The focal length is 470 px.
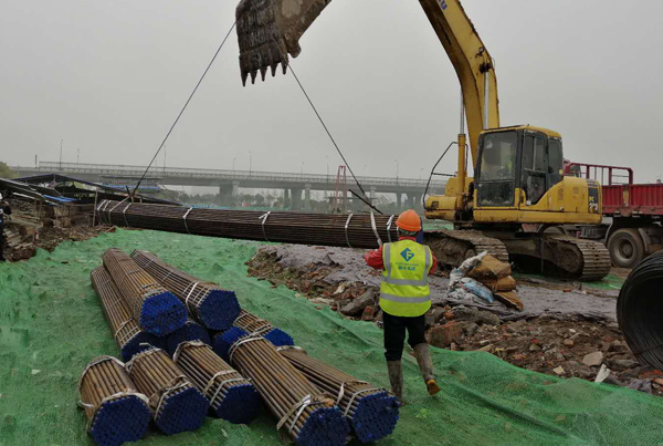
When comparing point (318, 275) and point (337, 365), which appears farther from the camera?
point (318, 275)

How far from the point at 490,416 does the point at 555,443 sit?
22.6 inches

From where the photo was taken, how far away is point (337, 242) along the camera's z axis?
654 centimetres

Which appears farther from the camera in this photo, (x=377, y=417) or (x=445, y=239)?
(x=445, y=239)

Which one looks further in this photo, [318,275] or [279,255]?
[279,255]

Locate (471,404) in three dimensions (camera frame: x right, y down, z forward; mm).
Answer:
(1250, 1620, 4238)

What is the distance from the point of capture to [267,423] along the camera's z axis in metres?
3.72

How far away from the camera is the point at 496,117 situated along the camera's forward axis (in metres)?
10.6

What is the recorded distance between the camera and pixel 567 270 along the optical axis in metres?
10.3

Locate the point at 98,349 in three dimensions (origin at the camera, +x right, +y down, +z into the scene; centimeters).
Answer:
(-252, 137, 514)

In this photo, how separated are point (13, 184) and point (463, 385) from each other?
13.9m

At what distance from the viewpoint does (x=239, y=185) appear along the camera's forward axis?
186ft

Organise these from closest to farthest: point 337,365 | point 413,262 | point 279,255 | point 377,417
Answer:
point 377,417
point 413,262
point 337,365
point 279,255

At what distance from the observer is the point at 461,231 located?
1061cm

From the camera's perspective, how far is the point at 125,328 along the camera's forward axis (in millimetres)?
4852

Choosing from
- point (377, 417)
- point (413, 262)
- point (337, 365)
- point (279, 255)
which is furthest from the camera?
point (279, 255)

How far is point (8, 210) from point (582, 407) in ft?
43.1

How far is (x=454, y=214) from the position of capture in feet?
37.4

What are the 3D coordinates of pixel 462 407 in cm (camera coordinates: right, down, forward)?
(115, 161, 415)

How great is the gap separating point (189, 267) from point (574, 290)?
858 cm

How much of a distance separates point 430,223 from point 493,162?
31.7ft

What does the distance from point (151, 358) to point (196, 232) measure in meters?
3.78

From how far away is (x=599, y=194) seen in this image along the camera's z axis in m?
10.9
